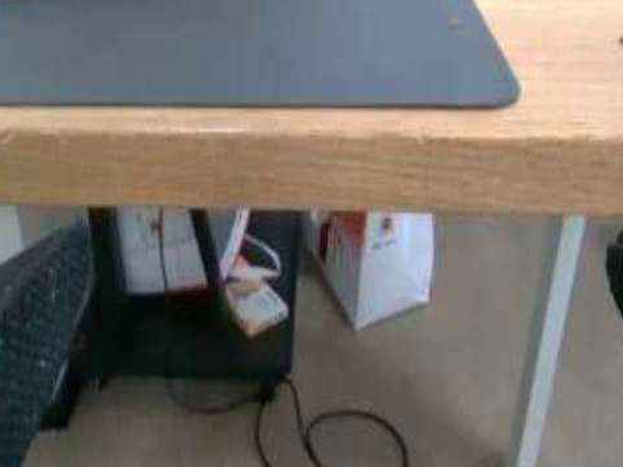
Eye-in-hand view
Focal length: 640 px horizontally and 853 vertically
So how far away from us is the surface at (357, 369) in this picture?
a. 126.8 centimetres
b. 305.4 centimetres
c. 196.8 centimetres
a. 126.8 centimetres
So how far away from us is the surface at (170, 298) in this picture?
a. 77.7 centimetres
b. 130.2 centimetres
b. 130.2 centimetres
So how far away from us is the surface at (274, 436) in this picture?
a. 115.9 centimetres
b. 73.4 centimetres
a. 115.9 centimetres
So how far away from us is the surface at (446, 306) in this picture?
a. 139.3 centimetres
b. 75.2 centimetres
a. 139.3 centimetres
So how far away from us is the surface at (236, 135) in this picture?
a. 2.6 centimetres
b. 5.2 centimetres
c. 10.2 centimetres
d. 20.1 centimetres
d. 20.1 centimetres
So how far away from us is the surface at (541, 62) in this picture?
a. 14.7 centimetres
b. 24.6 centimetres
b. 24.6 centimetres
